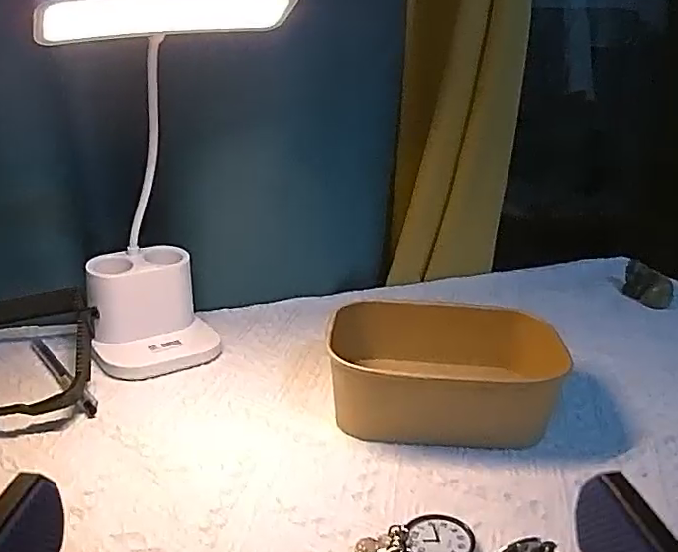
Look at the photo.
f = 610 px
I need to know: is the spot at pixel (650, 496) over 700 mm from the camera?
no
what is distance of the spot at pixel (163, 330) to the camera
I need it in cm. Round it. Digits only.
50
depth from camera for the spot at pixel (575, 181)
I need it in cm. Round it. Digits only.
122
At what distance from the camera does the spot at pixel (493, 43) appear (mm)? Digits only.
551
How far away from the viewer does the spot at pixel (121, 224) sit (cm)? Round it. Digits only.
53
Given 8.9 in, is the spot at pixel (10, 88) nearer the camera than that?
no
